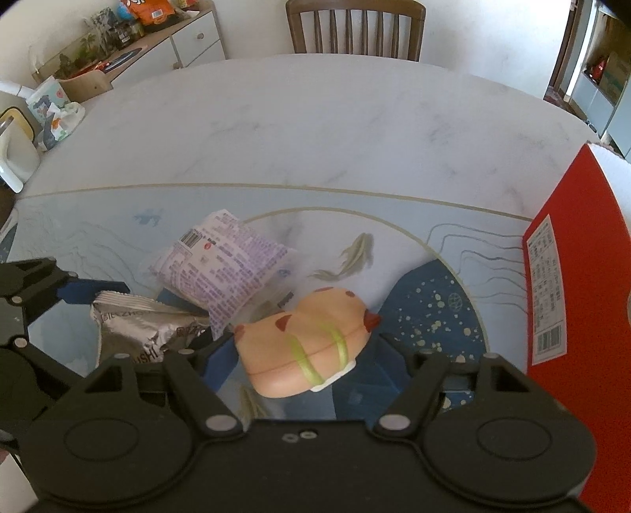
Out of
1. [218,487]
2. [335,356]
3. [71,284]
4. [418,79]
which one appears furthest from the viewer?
[418,79]

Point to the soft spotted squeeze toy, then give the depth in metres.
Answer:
[303,343], 0.123 metres

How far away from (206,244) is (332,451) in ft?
0.480

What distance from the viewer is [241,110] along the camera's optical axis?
1.015 ft

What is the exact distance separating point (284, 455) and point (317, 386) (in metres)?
0.088

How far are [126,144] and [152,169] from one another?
0.348 ft

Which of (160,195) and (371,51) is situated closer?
(160,195)

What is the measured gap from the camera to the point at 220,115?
0.310m

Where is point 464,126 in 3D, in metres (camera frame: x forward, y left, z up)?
(0.267, -0.172, 0.160)

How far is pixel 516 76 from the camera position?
71.8 centimetres

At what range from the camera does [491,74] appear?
0.756 metres

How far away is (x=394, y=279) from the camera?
0.638 ft

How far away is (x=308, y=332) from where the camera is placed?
0.412 feet

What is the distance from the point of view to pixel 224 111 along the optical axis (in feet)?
1.030

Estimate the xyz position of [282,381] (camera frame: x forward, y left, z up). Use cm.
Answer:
(11.9, 1.2, -4.7)

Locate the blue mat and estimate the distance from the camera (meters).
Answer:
(429, 315), 0.180 meters

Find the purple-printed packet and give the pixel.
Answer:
[224, 268]

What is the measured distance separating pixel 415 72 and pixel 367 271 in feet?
1.069

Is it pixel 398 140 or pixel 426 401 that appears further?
pixel 398 140

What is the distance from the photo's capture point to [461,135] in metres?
0.259
